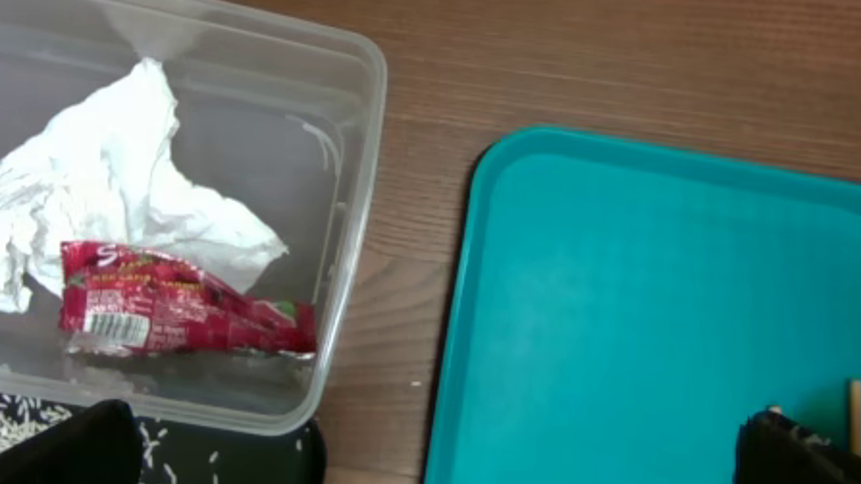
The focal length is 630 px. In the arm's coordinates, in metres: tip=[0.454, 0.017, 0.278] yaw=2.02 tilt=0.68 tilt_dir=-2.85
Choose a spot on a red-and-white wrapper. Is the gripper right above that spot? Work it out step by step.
Red-and-white wrapper: at (145, 305)
Spot straight below the gripper: (377, 371)
Gap right in the picture ≈ -0.124 m
Gap up in the picture ≈ 0.033 m
Picture right, in the arm's axes = (cos(yaw), sin(yaw)) = (cos(2.02), sin(2.02)) = (-0.434, 0.901)
Picture up, in the arm's axes = (-sin(yaw), cos(yaw)) = (-0.901, -0.434)
Move = gap right * picture right + gap up * picture up = -0.124 * (-0.434, 0.901) + 0.033 * (-0.901, -0.434) = (0.024, -0.126) m
Target = tip + move = (0.454, 0.017) + (0.024, -0.126) = (0.478, -0.109) m
Length of the move = sqrt(0.024^2 + (-0.126)^2) = 0.128 m
Lined up (within 0.02 m)? 0.128 >= 0.02, so no
